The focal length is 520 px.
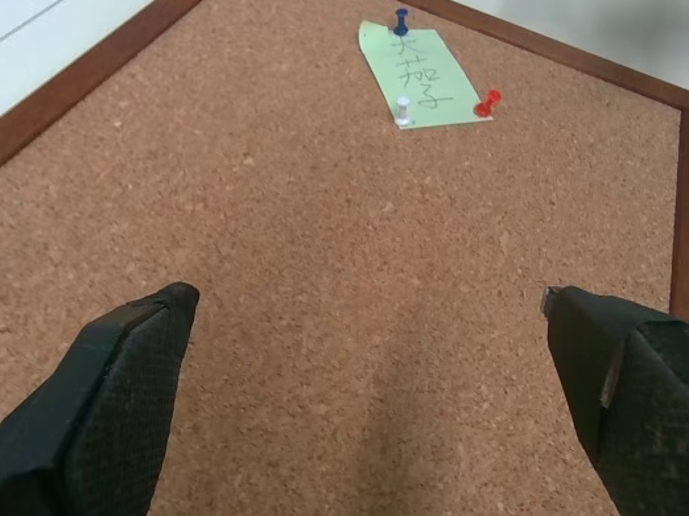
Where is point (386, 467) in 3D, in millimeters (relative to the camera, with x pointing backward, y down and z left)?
(-156, 63, -12)

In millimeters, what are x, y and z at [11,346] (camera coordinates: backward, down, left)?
(-156, 28, 104)

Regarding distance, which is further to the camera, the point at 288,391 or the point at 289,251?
the point at 289,251

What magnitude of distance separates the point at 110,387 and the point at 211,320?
0.11 meters

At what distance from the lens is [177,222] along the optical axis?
0.631ft

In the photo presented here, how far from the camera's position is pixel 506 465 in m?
0.16

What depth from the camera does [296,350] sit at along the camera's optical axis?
17.2 cm

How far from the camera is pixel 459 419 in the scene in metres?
0.17

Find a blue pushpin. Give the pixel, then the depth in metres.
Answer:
(401,21), 0.284 metres

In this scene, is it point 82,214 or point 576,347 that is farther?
point 82,214

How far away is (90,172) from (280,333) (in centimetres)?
10.1

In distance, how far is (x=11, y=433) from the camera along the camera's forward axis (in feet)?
0.19

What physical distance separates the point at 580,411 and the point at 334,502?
3.34 inches

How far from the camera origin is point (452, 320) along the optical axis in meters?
0.19

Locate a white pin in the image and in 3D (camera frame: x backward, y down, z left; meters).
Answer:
(403,108), at (-0.238, -0.068, -0.027)

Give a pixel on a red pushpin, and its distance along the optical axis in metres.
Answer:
[491,103], 0.252 metres

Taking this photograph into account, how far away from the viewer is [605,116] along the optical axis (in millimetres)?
275

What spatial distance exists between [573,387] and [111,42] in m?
0.25

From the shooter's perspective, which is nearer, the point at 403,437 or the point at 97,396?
the point at 97,396

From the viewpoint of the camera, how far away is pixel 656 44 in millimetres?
358
